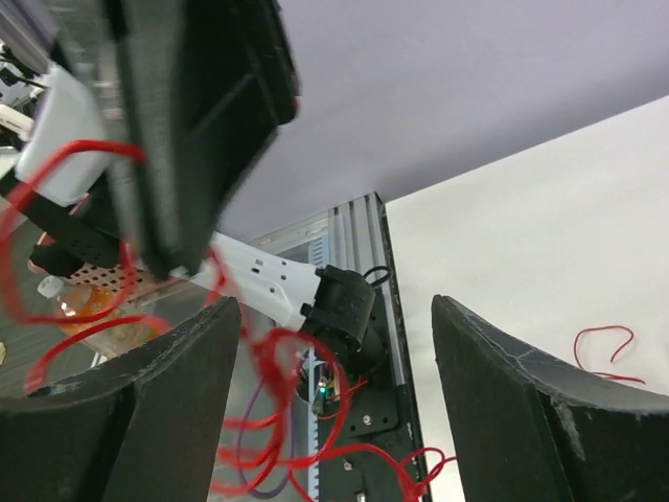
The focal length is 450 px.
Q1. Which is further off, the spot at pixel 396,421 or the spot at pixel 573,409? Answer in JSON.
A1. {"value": "spot at pixel 396,421"}

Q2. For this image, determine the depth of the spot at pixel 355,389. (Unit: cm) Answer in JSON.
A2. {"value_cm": 54.4}

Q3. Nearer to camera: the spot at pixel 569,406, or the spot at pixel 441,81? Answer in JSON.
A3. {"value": "spot at pixel 569,406"}

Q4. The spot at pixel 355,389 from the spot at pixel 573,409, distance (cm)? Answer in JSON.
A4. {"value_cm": 50.5}

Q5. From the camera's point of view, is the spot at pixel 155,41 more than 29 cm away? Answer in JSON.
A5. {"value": false}

